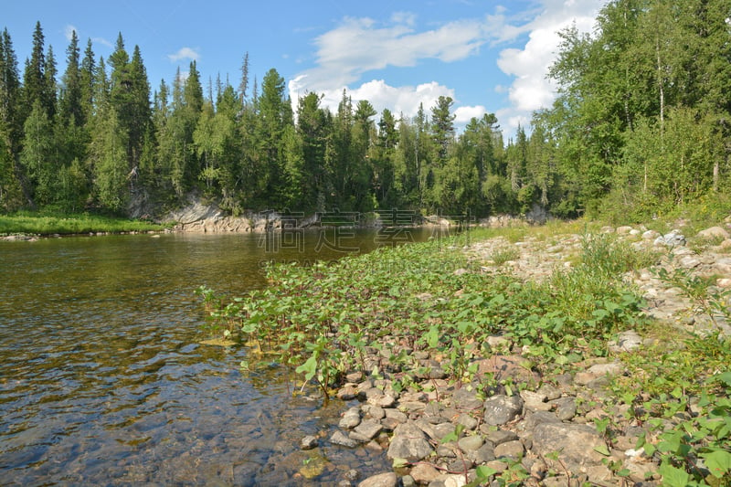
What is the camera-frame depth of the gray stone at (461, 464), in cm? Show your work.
Opposite edges: (446, 465), (473, 465)
Real size across the line of sight ≈ 30.4 cm
Size in the image = 473 − 446 = 27 px
Focal length ≈ 390 px
Depth = focal length × real size ÷ size in the image = 390 × 30.4 ÷ 27 = 439.1 cm
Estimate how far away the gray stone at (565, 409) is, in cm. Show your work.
Opposite edges: (565, 398), (565, 421)
Real size across the line of sight ≈ 29.7 cm
Size in the image = 421 − 398 = 23 px
Depth = focal length × real size ÷ size in the image = 390 × 29.7 ÷ 23 = 503.6 cm
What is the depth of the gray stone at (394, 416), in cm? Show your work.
Opposite edges: (384, 411), (408, 419)
Real size across the line of sight ≈ 35.9 cm
Size in the image = √((408 − 384)² + (419 − 411)²) = 25 px
Depth = focal length × real size ÷ size in the image = 390 × 35.9 ÷ 25 = 560.0 cm
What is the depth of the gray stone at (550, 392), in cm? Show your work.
Opposite edges: (543, 384), (559, 398)
Real size across the line of sight ≈ 29.6 cm
Size in the image = √((559 − 543)² + (398 − 384)²) = 21 px
Depth = focal length × real size ÷ size in the image = 390 × 29.6 ÷ 21 = 549.7 cm
